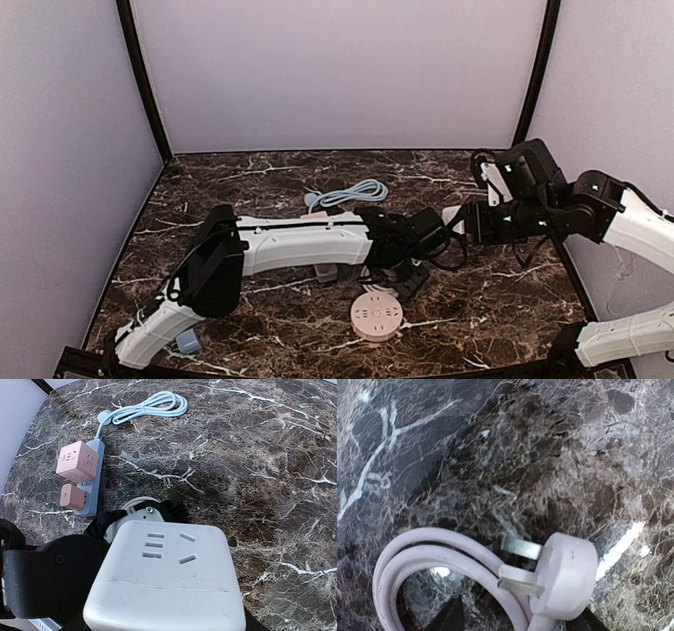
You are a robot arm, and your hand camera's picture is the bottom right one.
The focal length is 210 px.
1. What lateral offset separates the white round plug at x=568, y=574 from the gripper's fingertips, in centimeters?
1.7 centimeters right or so.
